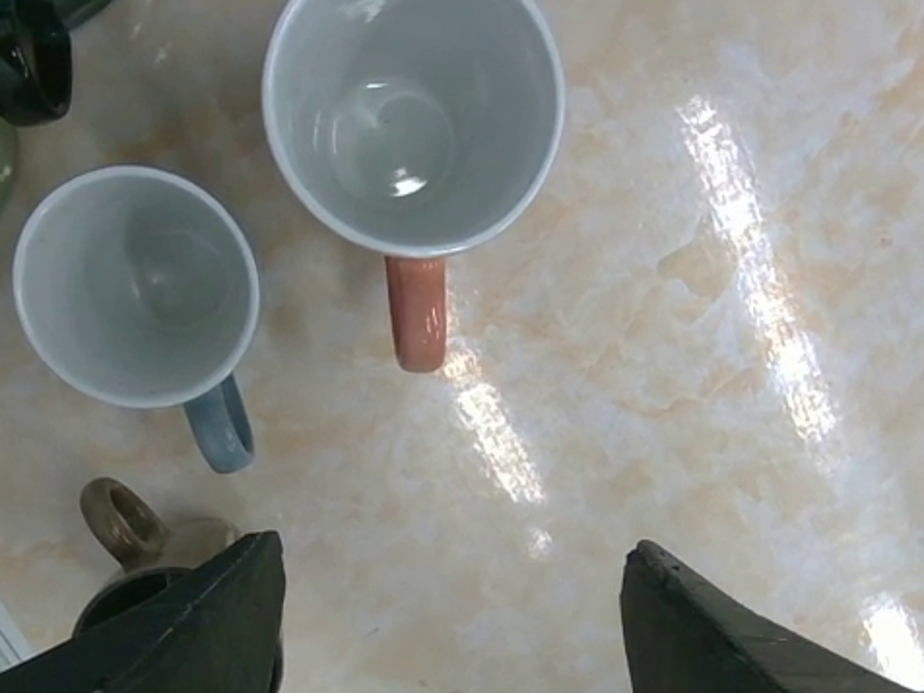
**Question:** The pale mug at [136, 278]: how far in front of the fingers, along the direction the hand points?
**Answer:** ~6.7 inches.

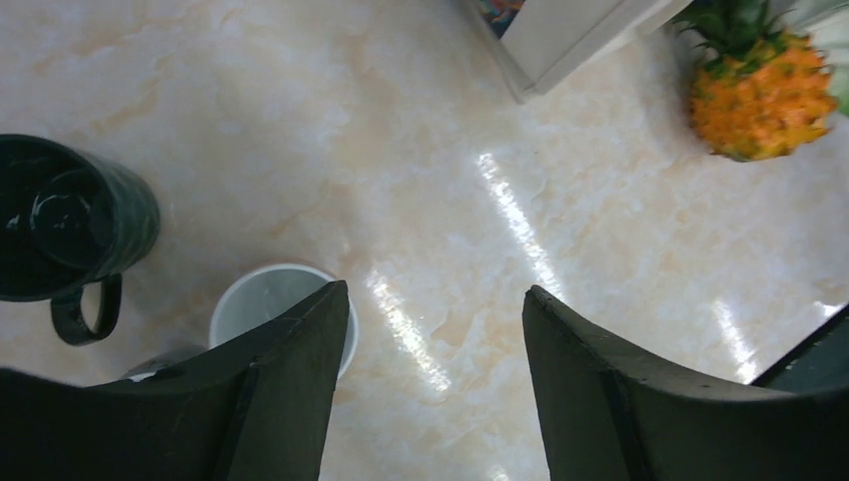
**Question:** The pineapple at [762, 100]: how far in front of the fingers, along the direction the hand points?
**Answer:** ~9.1 inches.

